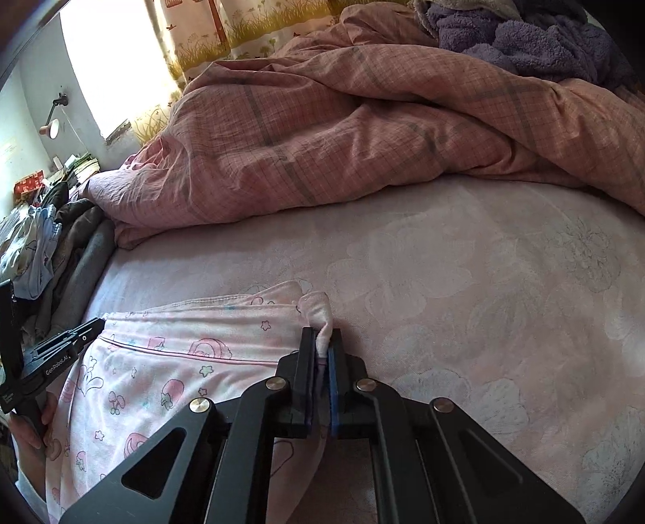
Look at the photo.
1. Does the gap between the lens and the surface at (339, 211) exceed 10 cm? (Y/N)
Y.
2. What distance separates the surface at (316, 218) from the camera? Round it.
20 cm.
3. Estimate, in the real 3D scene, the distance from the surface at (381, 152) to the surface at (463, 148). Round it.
7 cm.
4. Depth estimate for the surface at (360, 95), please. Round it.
21 cm.
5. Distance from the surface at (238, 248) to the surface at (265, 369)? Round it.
13 cm.
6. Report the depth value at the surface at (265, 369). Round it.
11 cm.
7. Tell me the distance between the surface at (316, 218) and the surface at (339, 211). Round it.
2 cm.
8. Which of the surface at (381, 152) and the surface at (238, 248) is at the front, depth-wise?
The surface at (381, 152).
